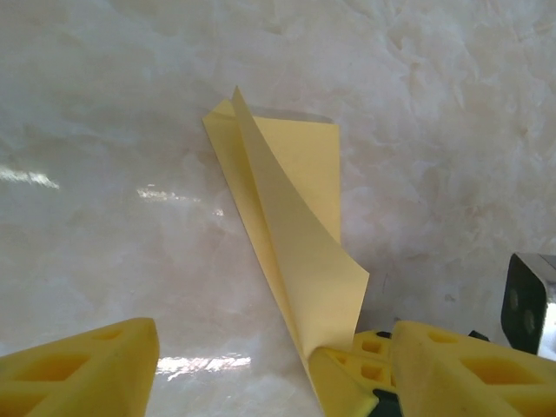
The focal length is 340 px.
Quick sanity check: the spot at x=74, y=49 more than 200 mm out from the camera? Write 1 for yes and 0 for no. 0
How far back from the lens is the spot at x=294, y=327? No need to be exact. 191 mm.
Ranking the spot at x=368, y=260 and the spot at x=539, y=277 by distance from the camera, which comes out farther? The spot at x=368, y=260.
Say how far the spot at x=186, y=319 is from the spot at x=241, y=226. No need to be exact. 54 mm.
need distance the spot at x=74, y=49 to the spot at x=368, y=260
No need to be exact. 191 mm.
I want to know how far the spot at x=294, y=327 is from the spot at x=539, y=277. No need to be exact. 116 mm.
